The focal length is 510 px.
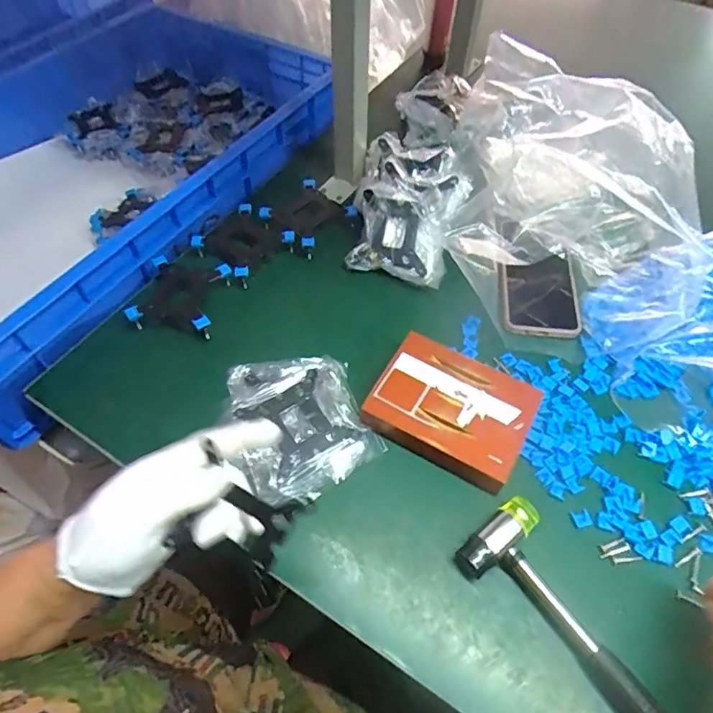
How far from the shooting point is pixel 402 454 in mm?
466

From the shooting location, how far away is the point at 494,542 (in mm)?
403

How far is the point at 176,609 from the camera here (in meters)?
0.553

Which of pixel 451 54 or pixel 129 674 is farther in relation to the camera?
pixel 451 54

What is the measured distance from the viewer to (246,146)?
64.0cm

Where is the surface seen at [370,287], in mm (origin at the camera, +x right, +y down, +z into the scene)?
(16, -80, 593)

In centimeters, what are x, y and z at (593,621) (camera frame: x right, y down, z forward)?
(18.3, 20.5, 39.6)

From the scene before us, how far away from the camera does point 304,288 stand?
594 mm

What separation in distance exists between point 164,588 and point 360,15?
63.9 cm

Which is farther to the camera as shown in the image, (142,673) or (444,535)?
(444,535)

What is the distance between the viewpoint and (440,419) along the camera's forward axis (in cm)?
45.6

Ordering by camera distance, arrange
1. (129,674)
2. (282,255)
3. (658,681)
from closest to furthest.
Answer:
(129,674), (658,681), (282,255)

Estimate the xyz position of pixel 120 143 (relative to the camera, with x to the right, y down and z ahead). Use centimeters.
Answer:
(-34.8, -31.4, 75.6)

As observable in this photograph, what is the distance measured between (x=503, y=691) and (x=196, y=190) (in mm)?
570

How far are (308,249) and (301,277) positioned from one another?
34 mm

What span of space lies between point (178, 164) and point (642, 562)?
2.410ft

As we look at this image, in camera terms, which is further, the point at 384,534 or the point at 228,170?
the point at 228,170

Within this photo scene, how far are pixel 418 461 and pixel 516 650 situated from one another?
0.524ft

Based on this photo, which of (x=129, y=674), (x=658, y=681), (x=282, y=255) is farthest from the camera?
(x=282, y=255)

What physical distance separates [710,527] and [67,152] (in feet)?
2.946

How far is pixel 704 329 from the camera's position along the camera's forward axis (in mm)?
486

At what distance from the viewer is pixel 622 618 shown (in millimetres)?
397

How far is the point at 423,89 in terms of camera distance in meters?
0.715
